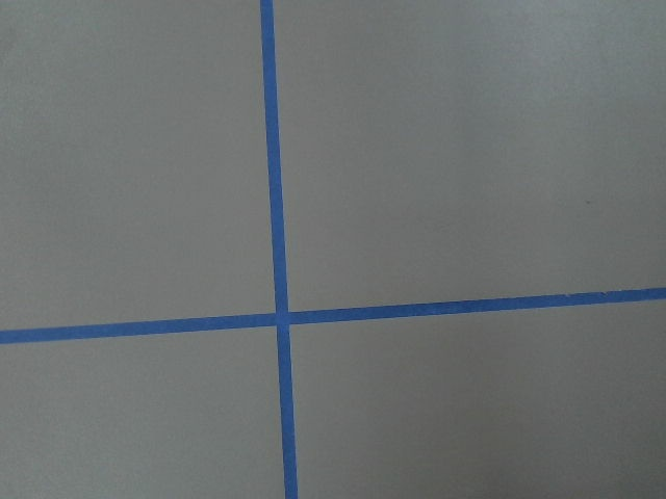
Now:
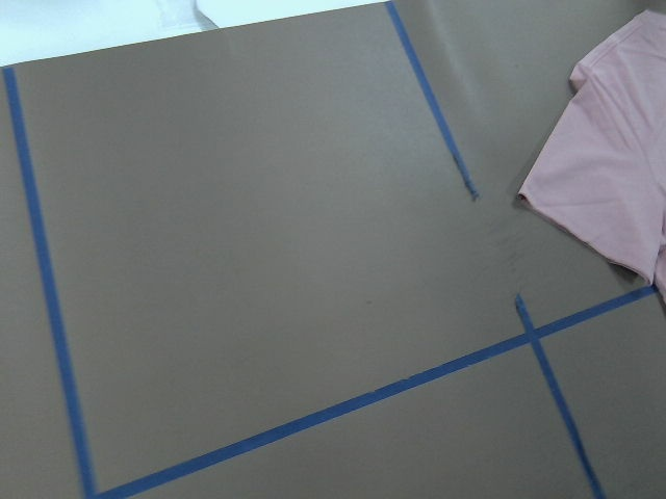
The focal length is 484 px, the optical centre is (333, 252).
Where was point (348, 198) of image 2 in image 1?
[601, 79]
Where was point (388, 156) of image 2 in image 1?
[660, 41]
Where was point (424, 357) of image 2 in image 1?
[629, 275]
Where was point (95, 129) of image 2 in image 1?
out of view
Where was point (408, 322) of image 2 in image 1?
[624, 236]
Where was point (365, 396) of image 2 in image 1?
[558, 297]
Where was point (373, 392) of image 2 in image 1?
[567, 295]
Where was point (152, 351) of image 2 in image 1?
[361, 192]
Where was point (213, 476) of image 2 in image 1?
[395, 328]
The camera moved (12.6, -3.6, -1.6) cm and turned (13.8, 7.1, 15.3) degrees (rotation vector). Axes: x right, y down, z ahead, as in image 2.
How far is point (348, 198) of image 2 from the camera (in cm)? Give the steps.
In image 1: (601, 79)
Lens distortion: small
Corrected for the turn = (601, 79) rotated by (-13.8, -7.1, -15.3) degrees = (480, 158)
Shift in x = 480 − 348 = 132 px
Pixels from centre = 480 − 333 = 147 px
Depth = (focal length × move right − pixels from centre × move ahead) / shift = (484 × 12.6 − 147 × (-1.6)) / 132 = (6098.4 − (-235.2)) / 132 = 6333.6 / 132 = 48.0 cm
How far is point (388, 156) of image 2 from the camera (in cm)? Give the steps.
In image 1: (660, 41)
Lens distortion: small
Corrected for the turn = (660, 41) rotated by (-13.8, -7.1, -15.3) degrees = (515, 118)
Shift in x = 515 − 388 = 127 px
Pixels from centre = 515 − 333 = 182 px
Depth = (focal length × move right − pixels from centre × move ahead) / shift = (484 × 12.6 − 182 × (-1.6)) / 127 = (6098.4 − (-291.2)) / 127 = 6389.6 / 127 = 50.3 cm
